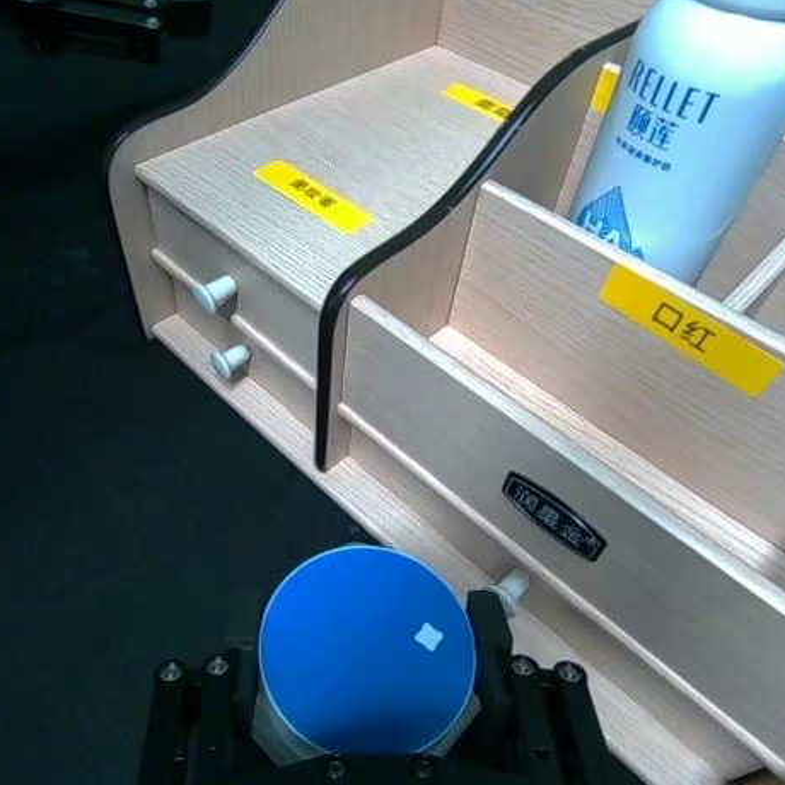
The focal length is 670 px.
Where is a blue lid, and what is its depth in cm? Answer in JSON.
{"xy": [364, 647], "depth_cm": 16.3}
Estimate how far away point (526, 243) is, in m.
0.205
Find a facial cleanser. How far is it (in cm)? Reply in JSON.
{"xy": [705, 133], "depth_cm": 16.0}
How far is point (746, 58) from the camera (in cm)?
14.9
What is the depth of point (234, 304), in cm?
24.5
